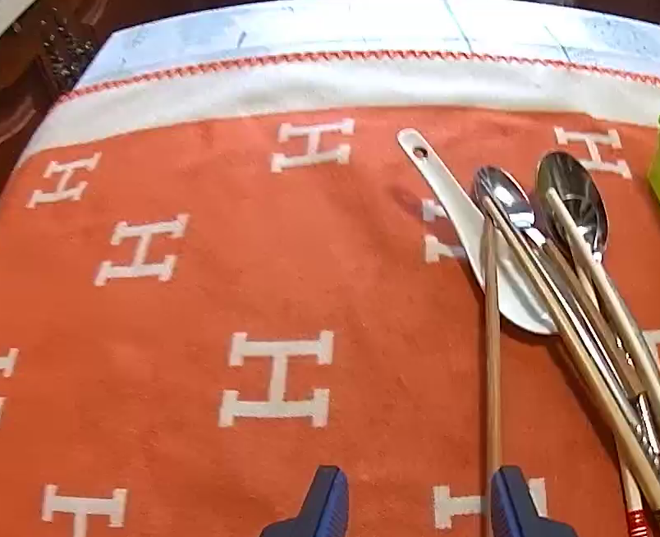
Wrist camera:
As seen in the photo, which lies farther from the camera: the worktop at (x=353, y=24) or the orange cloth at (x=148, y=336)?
The worktop, by depth.

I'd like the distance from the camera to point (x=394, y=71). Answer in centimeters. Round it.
The camera is 34 cm from point (x=394, y=71).

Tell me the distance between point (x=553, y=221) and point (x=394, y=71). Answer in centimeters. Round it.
Approximately 17 cm.

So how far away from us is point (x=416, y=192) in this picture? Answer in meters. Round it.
Maybe 0.27 m.

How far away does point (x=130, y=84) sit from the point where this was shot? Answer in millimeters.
372 mm or so.

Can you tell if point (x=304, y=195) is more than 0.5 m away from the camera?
no

